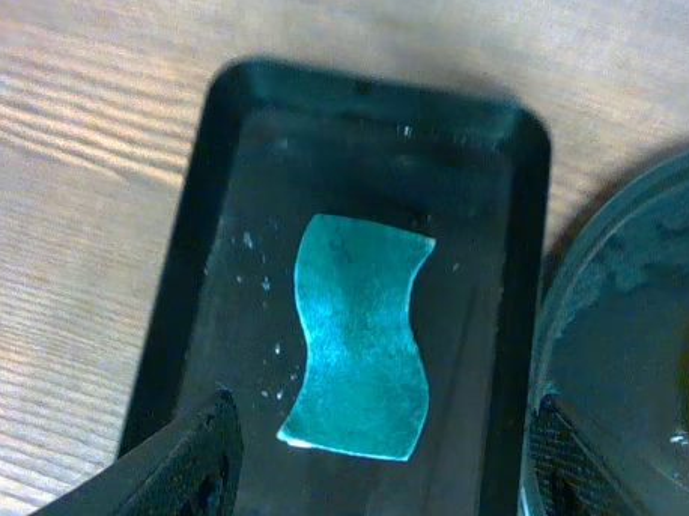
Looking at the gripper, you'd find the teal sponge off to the left in this shot.
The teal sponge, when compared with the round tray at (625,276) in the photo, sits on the left.
